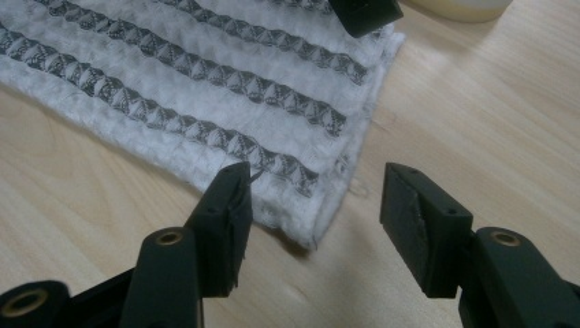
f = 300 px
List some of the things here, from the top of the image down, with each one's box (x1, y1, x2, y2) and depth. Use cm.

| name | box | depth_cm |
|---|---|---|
| white striped towel | [0, 0, 404, 249] | 14.7 |
| black plastic object | [186, 163, 253, 298] | 8.2 |
| black plastic object | [380, 164, 472, 298] | 8.8 |

